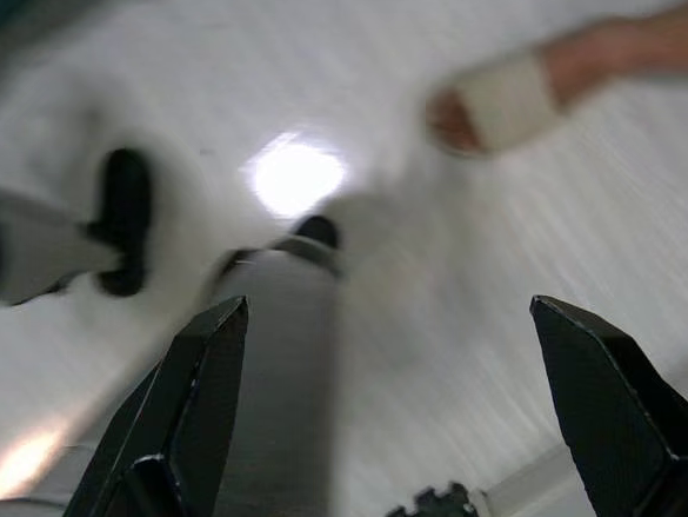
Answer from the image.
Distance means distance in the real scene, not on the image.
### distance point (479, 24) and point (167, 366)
around 585 millimeters

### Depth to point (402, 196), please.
around 599 millimeters

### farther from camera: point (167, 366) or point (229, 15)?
point (229, 15)

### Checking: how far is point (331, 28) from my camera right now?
around 565 millimeters

